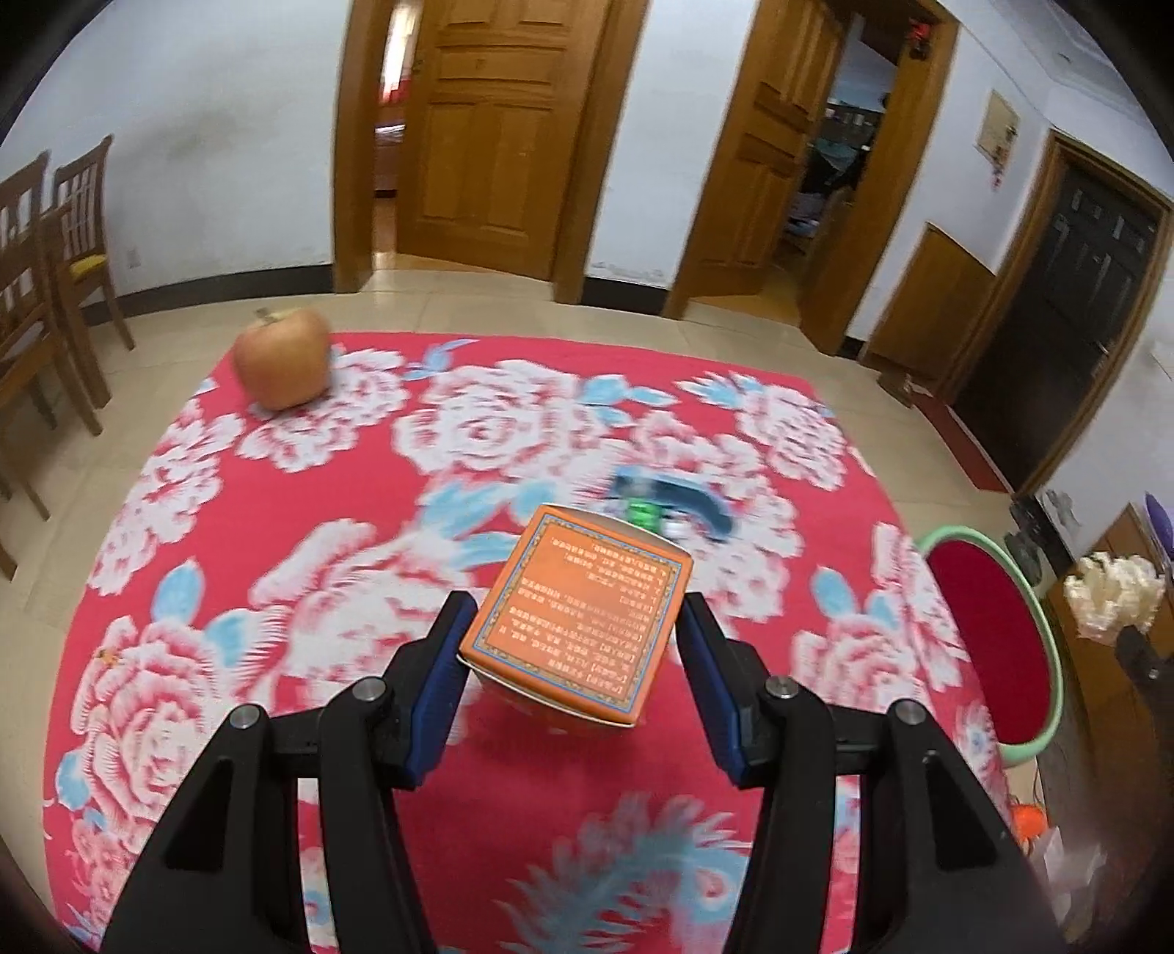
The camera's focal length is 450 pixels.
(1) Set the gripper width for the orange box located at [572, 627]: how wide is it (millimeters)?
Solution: 42
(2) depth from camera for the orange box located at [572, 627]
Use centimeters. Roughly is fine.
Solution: 10
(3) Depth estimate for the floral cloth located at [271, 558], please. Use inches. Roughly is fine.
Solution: 7
